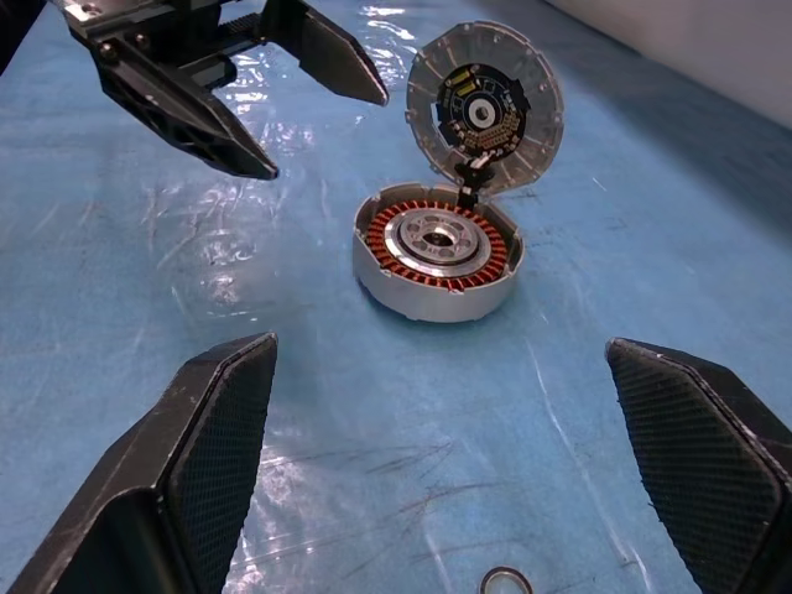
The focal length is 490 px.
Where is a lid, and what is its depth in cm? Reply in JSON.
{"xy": [483, 89], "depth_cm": 25.6}
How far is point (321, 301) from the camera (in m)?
0.270
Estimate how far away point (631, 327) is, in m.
0.281
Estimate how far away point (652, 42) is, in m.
0.597
